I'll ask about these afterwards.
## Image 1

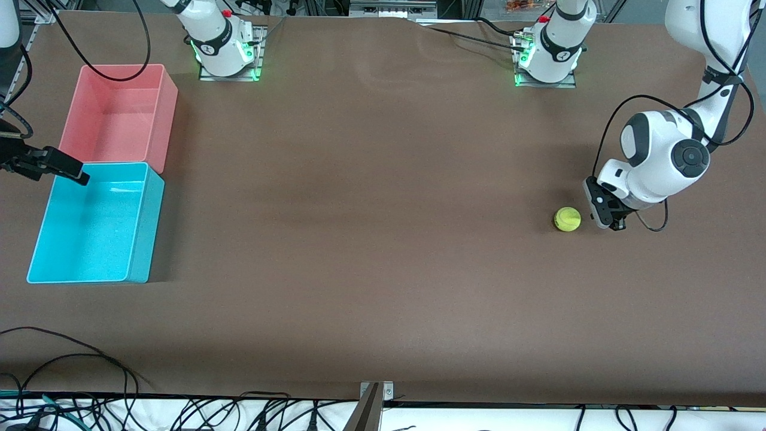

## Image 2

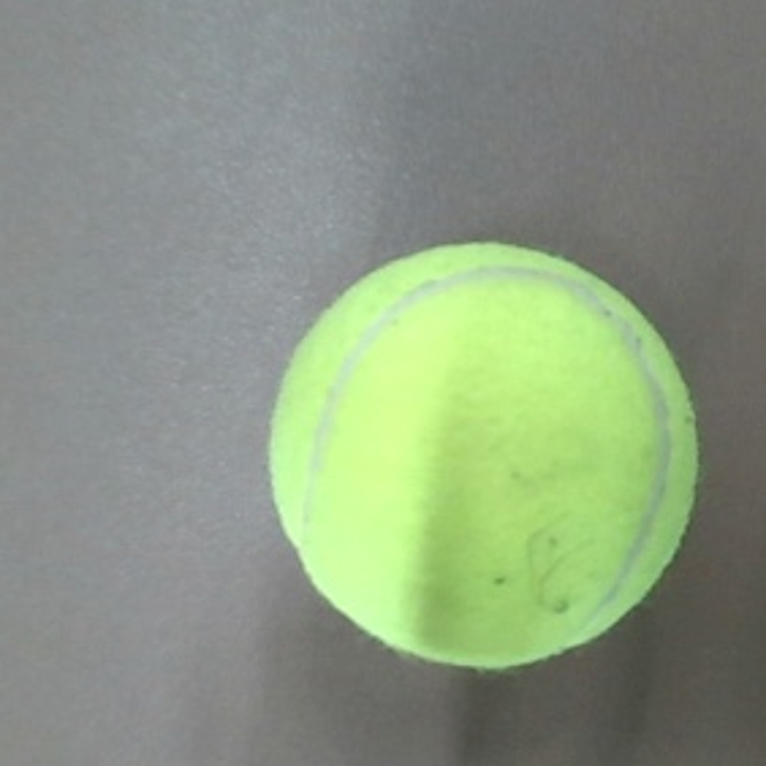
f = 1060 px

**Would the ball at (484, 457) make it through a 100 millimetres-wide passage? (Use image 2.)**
Yes.

